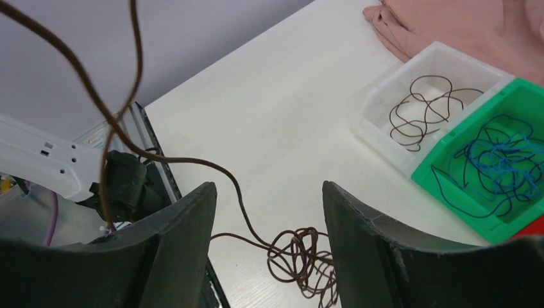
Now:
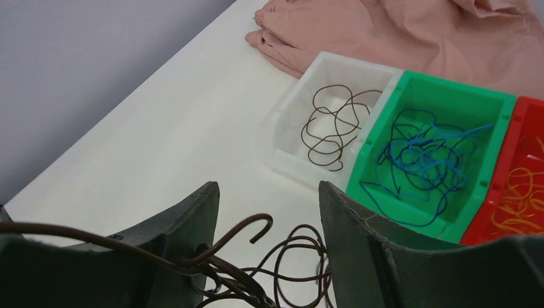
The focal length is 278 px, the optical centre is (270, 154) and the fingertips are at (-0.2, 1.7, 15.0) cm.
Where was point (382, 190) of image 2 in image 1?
[449, 179]
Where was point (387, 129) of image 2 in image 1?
[475, 128]
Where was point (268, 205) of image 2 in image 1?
[343, 168]
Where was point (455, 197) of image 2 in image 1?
[522, 206]
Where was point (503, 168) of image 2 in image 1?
out of view
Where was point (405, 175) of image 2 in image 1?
[477, 174]
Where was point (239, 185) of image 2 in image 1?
[321, 142]
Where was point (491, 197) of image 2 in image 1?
out of view
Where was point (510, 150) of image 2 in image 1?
out of view
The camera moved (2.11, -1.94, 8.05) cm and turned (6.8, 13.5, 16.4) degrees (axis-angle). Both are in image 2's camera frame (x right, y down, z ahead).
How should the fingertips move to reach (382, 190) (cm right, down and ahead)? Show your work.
Same point in image 1: (449, 179)
Lens distortion: small, but the parallax is too slight for a reliable depth
Depth by eye ≈ 34.9 cm
Right of the camera = (x - centre x) × depth / focal length = (382 - 270) × 34.9 / 278 = 14.1 cm
Down from the camera = (y - centre y) × depth / focal length = (190 - 154) × 34.9 / 278 = 4.5 cm
From the fingertips = (right, down, depth) - fingertips = (14.1, 4.5, 34.9) - (-0.2, 1.7, 15.0) = (14.3, 2.8, 19.9) cm
Would the fingertips close on that exact spot? no
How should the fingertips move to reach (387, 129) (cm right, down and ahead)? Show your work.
Same point in image 1: (475, 128)
Lens distortion: small, but the parallax is too slight for a reliable depth
Depth by eye ≈ 33.3 cm
Right of the camera = (x - centre x) × depth / focal length = (387 - 270) × 33.3 / 278 = 14.0 cm
Down from the camera = (y - centre y) × depth / focal length = (129 - 154) × 33.3 / 278 = -3.0 cm
From the fingertips = (right, down, depth) - fingertips = (14.0, -3.0, 33.3) - (-0.2, 1.7, 15.0) = (14.2, -4.7, 18.3) cm
Would the fingertips close on that exact spot? no
